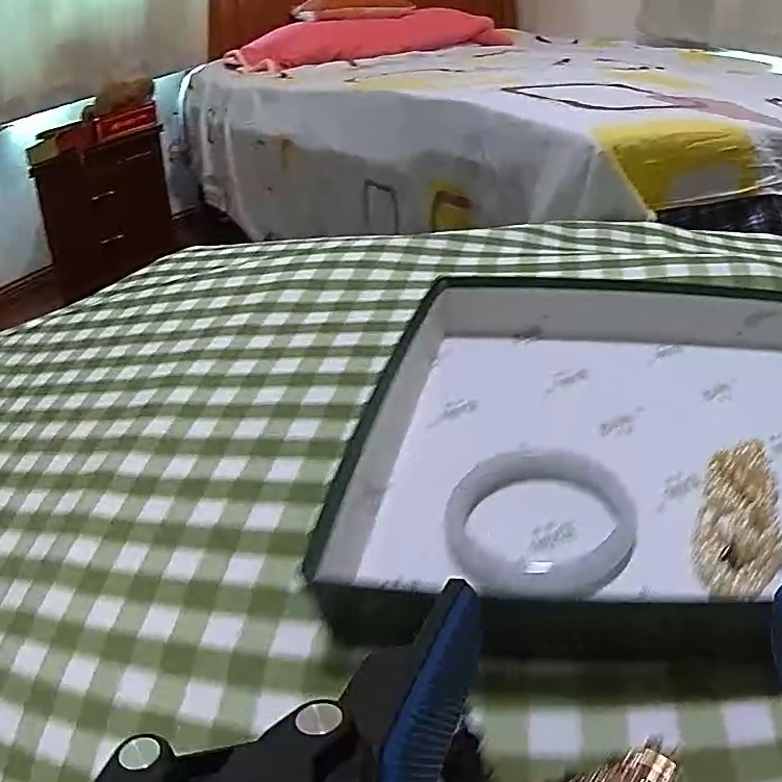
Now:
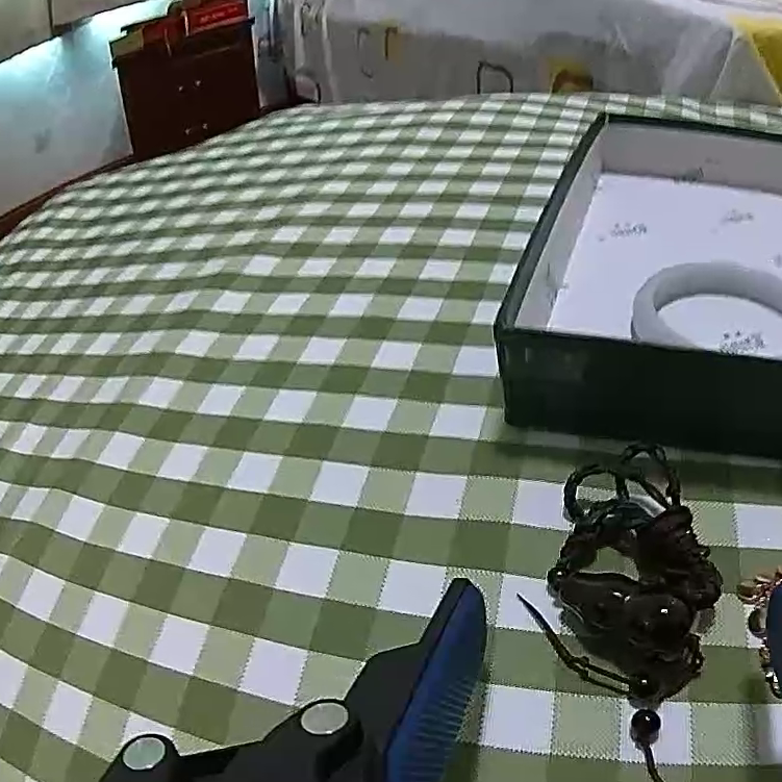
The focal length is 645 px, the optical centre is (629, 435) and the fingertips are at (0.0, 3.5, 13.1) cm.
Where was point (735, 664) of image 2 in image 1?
out of view
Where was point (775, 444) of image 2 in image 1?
[573, 647]
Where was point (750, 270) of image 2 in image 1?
[568, 453]
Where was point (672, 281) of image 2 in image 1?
[485, 478]
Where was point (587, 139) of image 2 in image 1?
[421, 311]
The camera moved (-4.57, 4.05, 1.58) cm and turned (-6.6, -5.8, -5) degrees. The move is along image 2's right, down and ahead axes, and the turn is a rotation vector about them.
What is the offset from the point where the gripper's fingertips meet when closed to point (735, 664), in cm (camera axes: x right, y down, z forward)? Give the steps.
Same point in image 1: out of view, so can't triangulate
Depth ~ 13.7 cm
Right of the camera ~ 2.4 cm
Down from the camera ~ 5.2 cm
From the fingertips = (right, down, depth) - fingertips = (2.4, 5.2, 13.7) - (0.0, 3.5, 13.1) = (2.4, 1.7, 0.6) cm
Between the fingers? maybe
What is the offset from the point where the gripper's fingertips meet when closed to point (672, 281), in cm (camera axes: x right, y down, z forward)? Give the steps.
Same point in image 1: (485, 478)
Lens distortion: small
With the camera's turn undone = (485, 478) rotated by (6.6, 5.8, 5) degrees = (552, 394)
Shift in x = 552 - 672 = -120 px
Pixels from centre = 552 - 629 = -77 px
Depth = (focal length * move right - pixels from centre * move ahead) / shift = (645 * (-4.57) - (-77) * 1.58) / (-120) = (-2947.65 - (-121.66)) / (-120) = -2825.99 / (-120) = 23.5 cm
Right of the camera ~ 1.6 cm
Down from the camera ~ -5.8 cm
From the fingertips = (right, down, depth) - fingertips = (1.6, -5.8, 23.5) - (0.0, 3.5, 13.1) = (1.6, -9.3, 10.4) cm
Between the fingers? no
